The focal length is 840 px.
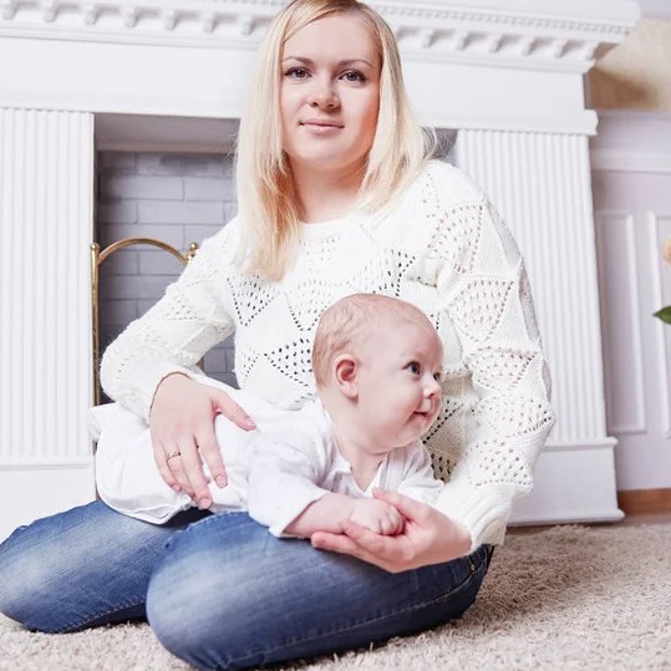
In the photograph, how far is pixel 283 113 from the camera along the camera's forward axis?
1.21 metres

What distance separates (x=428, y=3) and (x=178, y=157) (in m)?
0.86

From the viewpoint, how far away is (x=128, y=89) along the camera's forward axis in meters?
2.25

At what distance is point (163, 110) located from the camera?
2.27m

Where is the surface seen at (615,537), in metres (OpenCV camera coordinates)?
(0.64, 0.46, 1.94)

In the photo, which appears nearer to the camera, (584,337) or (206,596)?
(206,596)

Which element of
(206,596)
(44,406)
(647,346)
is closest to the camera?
(206,596)

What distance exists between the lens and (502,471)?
98 cm

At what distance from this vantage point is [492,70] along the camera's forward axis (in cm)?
248

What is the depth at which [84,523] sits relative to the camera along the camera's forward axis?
1178 millimetres

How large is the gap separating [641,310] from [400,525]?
2.15 m

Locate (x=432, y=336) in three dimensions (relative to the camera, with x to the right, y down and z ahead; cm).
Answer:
(11, 0, 94)

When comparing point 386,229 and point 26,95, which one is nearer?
point 386,229

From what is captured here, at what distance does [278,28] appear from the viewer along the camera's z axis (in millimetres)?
1191

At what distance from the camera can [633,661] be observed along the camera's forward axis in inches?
35.8

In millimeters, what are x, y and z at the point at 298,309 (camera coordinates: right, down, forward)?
(-52, -36, 1165)

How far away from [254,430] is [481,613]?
414 mm

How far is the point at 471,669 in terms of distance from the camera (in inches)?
34.8

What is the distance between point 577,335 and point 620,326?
1.14ft

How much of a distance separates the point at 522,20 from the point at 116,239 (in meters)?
1.34

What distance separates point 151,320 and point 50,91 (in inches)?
47.3

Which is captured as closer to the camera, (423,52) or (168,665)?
(168,665)

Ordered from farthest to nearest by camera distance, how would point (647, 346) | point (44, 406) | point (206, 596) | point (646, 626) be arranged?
point (647, 346)
point (44, 406)
point (646, 626)
point (206, 596)
